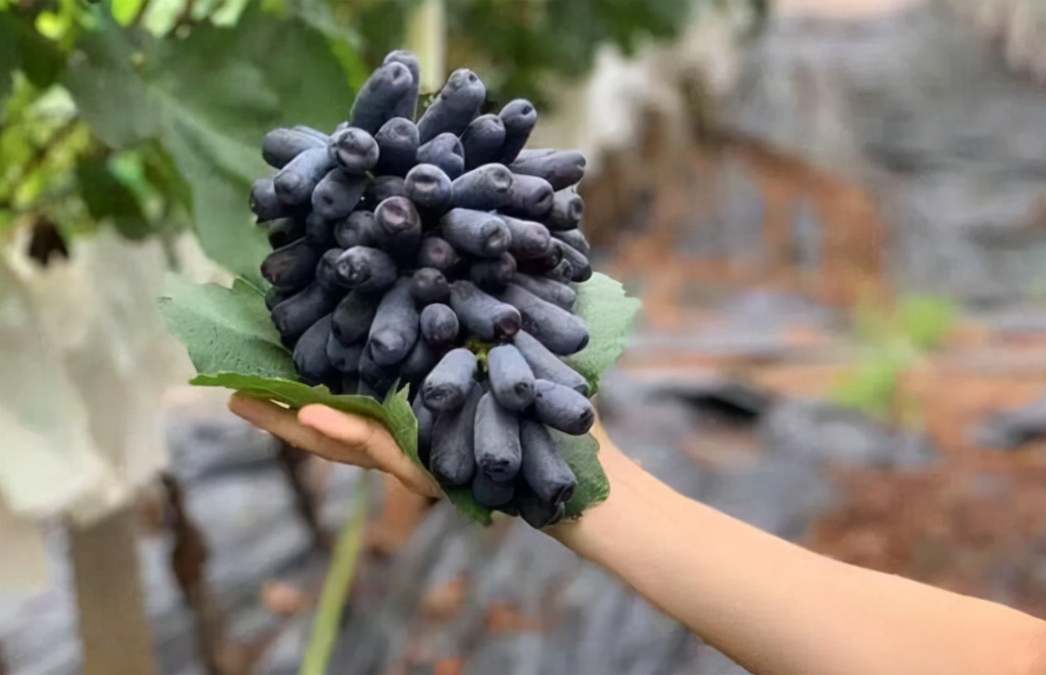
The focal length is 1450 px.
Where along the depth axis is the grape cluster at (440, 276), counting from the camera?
67.1 centimeters
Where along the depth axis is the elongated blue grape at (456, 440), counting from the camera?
66.8 centimeters
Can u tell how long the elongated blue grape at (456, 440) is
4.9 centimeters
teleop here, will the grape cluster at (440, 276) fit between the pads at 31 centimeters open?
yes
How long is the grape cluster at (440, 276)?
21.7 centimeters
